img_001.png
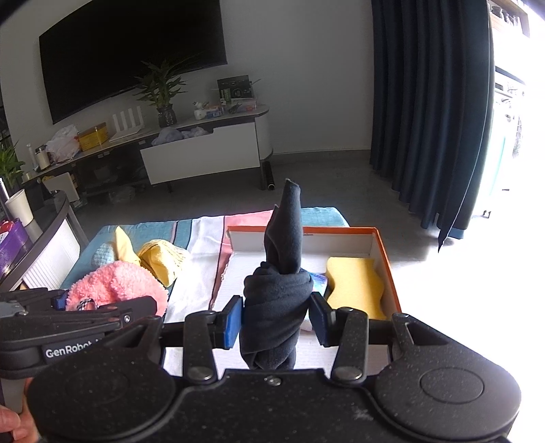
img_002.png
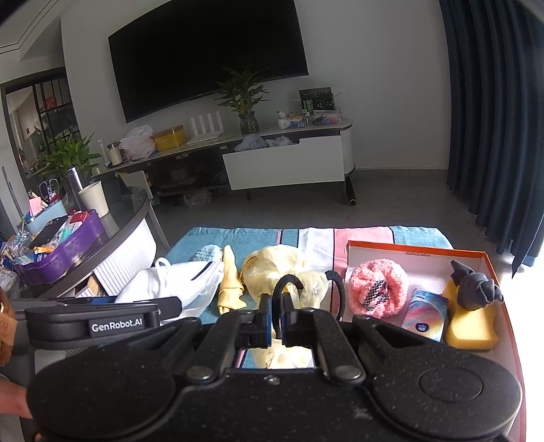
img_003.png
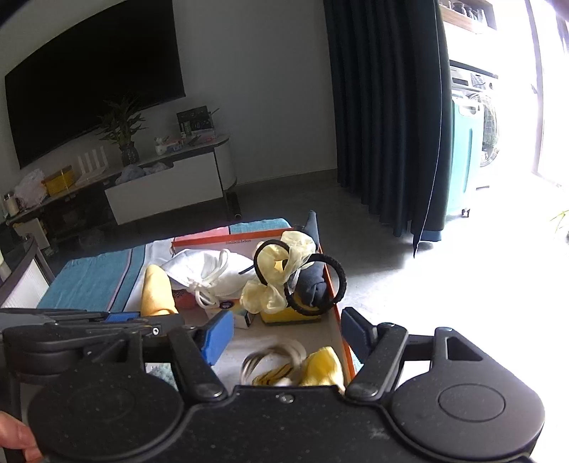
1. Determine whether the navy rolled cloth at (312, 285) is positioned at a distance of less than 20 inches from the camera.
yes
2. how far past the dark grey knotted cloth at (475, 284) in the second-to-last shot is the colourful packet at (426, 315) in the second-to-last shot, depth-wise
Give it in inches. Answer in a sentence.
That's about 1.6 inches.
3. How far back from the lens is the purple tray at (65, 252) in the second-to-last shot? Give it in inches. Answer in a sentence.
Its depth is about 16.8 inches.
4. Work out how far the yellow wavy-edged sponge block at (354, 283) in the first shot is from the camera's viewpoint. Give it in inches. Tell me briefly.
Approximately 11.7 inches.
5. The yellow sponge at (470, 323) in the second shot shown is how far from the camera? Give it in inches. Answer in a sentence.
I'd say 8.5 inches.
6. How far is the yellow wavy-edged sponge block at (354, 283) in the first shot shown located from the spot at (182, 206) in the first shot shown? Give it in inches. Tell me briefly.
Approximately 49.2 inches.
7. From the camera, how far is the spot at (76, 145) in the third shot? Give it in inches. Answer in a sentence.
It's roughly 47.5 inches from the lens.
